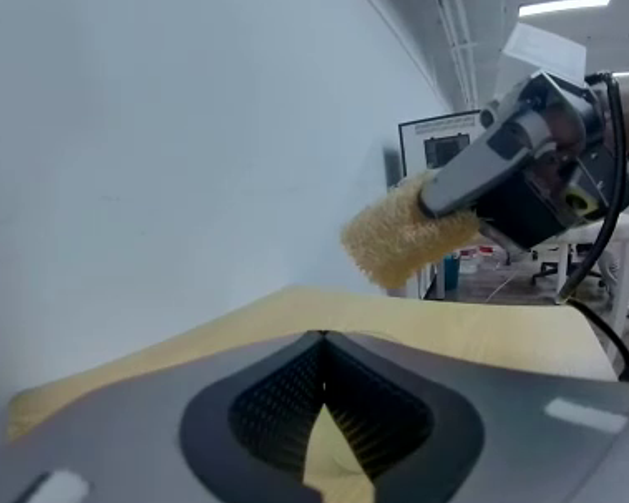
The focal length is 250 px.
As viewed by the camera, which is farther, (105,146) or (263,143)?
(263,143)

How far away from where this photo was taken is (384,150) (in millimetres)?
1119

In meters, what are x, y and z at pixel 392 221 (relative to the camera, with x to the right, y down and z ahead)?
(0.053, -0.019, 0.163)

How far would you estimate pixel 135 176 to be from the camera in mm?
335

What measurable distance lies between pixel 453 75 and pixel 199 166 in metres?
3.721

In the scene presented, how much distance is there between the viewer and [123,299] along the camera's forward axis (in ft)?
1.104

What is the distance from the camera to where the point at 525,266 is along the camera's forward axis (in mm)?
2202

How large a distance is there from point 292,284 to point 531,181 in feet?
1.816

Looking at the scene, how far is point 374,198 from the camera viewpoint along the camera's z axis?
1.034 meters

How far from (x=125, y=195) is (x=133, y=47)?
26.0 centimetres

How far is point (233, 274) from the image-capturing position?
0.509 meters

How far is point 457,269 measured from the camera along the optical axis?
197.5 cm

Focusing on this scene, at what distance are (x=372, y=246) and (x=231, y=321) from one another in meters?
0.383

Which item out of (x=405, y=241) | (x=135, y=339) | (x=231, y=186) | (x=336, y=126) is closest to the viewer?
(x=405, y=241)

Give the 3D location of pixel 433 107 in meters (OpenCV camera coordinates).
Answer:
(1.280, -1.496, 2.190)

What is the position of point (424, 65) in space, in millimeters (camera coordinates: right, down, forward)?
(1117, -1835, 1940)

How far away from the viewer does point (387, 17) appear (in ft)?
3.948

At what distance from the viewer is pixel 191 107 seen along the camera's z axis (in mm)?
392

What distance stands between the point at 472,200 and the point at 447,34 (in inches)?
124.81

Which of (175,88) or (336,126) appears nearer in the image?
(175,88)

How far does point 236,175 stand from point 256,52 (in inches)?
12.89

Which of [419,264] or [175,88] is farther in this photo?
[175,88]

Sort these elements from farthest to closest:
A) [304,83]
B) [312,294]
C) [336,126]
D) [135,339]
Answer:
[336,126], [304,83], [312,294], [135,339]
